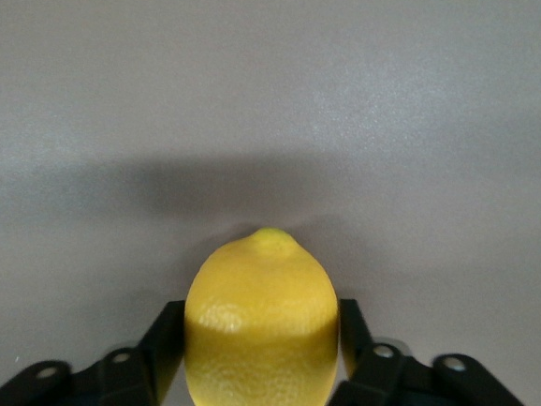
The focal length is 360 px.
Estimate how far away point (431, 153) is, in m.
0.173
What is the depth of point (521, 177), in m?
0.173
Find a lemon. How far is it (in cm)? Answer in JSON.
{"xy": [261, 312], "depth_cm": 13.3}
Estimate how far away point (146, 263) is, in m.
0.181
